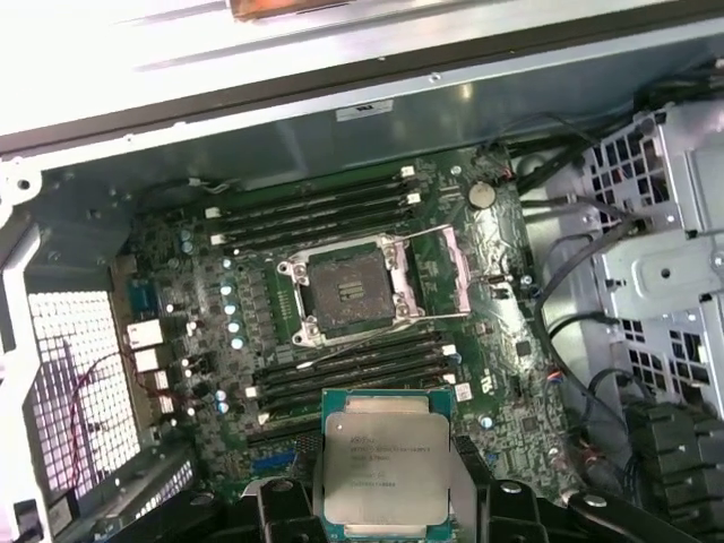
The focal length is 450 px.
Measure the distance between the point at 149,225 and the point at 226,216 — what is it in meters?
0.06

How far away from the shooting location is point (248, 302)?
0.34 metres

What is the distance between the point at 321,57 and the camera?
0.37 metres

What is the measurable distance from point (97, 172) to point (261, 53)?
190 mm

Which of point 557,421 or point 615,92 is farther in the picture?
point 557,421

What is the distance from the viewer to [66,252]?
0.24 meters

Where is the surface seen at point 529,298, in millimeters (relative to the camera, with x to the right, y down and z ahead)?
(130, 17, 343)

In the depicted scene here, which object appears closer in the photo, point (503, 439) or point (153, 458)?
point (153, 458)

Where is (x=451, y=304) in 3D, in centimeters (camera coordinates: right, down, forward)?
(7.1, 2.2, 34.6)

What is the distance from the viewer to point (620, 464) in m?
0.33

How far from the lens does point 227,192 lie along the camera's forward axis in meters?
0.34

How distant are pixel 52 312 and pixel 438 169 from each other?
27.3 cm

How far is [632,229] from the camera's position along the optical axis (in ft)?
0.94

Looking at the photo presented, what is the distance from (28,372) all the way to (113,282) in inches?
4.60

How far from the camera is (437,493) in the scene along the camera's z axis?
0.15 metres

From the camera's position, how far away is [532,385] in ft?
1.14

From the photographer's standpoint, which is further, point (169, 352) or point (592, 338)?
point (592, 338)
